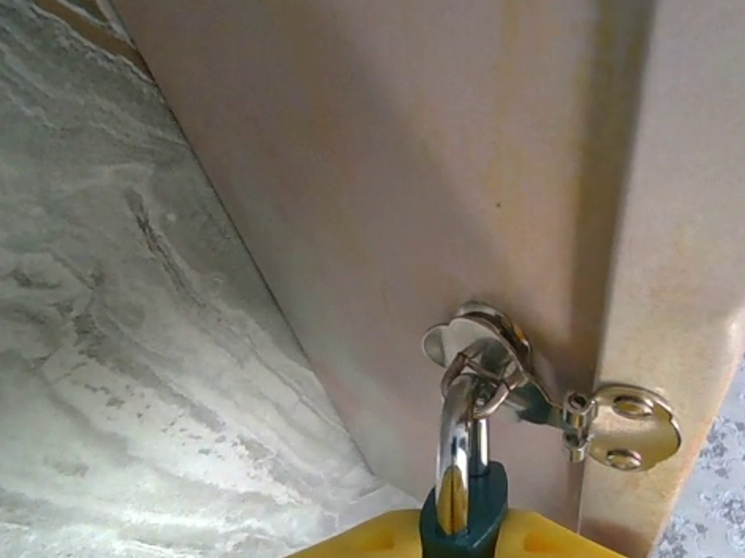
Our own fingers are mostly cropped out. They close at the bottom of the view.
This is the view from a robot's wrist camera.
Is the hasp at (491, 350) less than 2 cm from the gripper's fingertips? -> no
